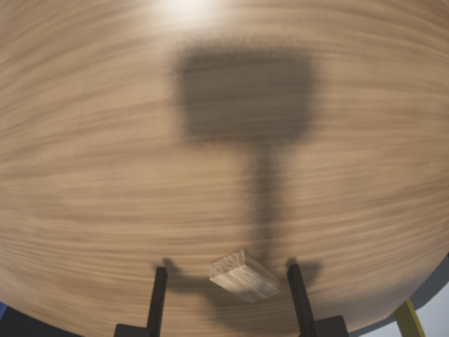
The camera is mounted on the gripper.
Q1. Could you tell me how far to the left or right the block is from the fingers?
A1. right: 0.7 centimetres

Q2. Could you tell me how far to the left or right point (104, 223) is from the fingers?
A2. left: 6.2 centimetres

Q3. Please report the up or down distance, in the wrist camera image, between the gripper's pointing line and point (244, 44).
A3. up: 10.2 centimetres

